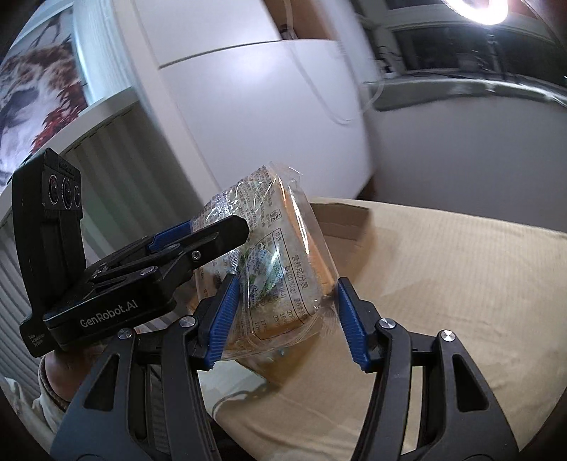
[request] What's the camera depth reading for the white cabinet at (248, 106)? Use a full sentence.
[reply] Looking through the camera, the white cabinet at (248, 106) is about 364 mm away.
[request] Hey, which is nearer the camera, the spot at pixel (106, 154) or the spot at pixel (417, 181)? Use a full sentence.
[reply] Comparing the spot at pixel (106, 154) and the spot at pixel (417, 181), the smaller distance from the camera belongs to the spot at pixel (106, 154).
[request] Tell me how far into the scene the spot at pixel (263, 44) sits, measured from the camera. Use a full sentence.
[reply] In this image, the depth of the spot at pixel (263, 44) is roughly 353 mm.
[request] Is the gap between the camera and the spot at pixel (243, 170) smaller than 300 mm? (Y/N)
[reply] N.
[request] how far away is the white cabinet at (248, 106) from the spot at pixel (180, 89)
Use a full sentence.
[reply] The vector from the spot at pixel (180, 89) to the white cabinet at (248, 106) has a length of 137 mm.
